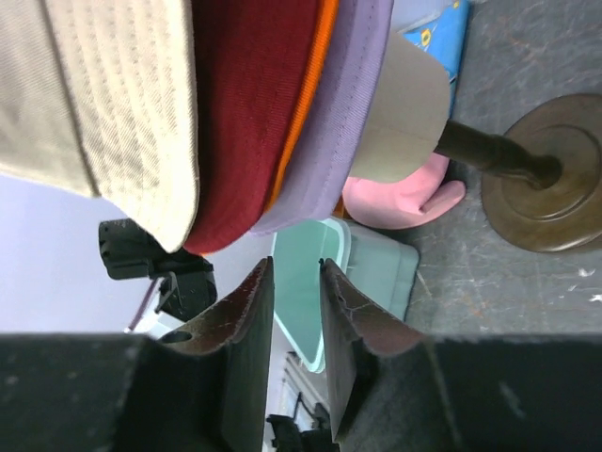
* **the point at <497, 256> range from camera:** 421 millimeters.
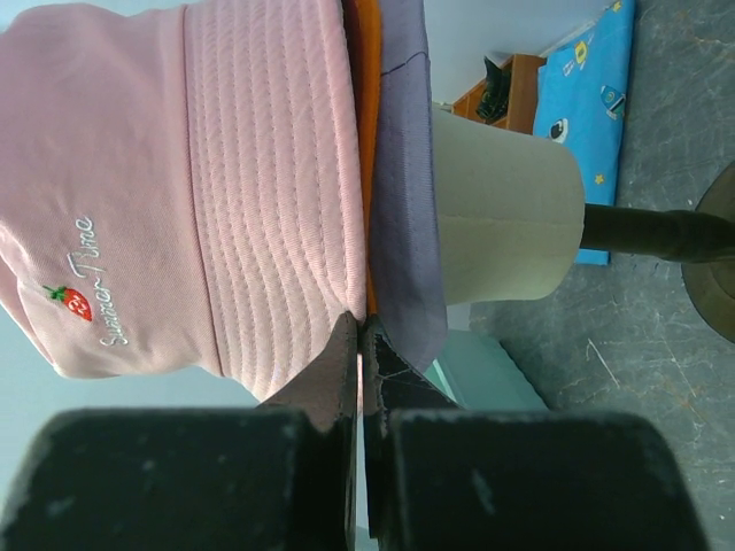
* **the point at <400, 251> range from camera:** 150 millimeters.
